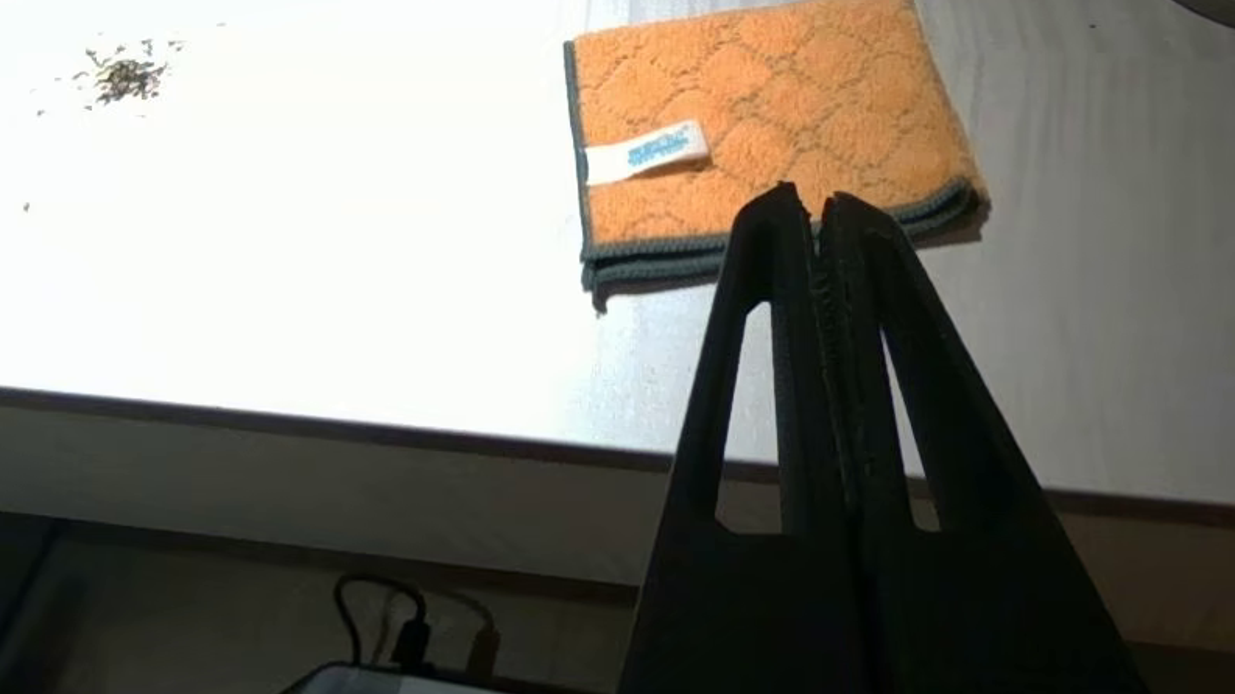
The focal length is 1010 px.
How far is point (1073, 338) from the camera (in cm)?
35.6
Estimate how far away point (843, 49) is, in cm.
41.7
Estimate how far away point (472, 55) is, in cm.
45.5
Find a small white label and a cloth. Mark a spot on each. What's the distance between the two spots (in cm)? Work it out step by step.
Small white label: pixel (667, 145), depth ≈ 39.5 cm
Cloth: pixel (805, 80), depth ≈ 41.1 cm
Difference in the image plane ≈ 6.2 cm
Depth difference = 41.1 - 39.5 = 1.6 cm
Distance = √(difference in the image plane² + depth difference²) = √(6.2² + 1.6²) = 6.4 cm
